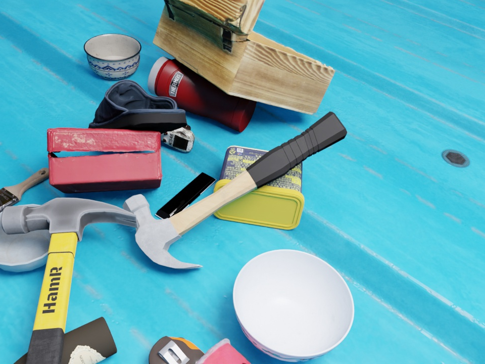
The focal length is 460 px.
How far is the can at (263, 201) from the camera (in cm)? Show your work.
Edges: (214, 187), (301, 187)
Physical size parallel to the image plane ≈ 13.9 cm
Size in pixels = 301 - 214 = 87 px
Distance from the camera = focal length · physical size / size in pixels = 460 · 13.9 / 87 = 73.5 cm
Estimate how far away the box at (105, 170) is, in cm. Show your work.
Edges: (48, 160), (161, 160)
Physical size parallel to the image plane ≈ 16.7 cm
Size in pixels = 161 - 48 = 113 px
Distance from the camera = focal length · physical size / size in pixels = 460 · 16.7 / 113 = 68.0 cm
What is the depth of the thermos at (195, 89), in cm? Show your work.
Edges: (150, 69), (249, 121)
Physical size parallel to the image plane ≈ 21.7 cm
Size in pixels = √((249 - 150)² + (121 - 69)²) = 112 px
Distance from the camera = focal length · physical size / size in pixels = 460 · 21.7 / 112 = 89.1 cm
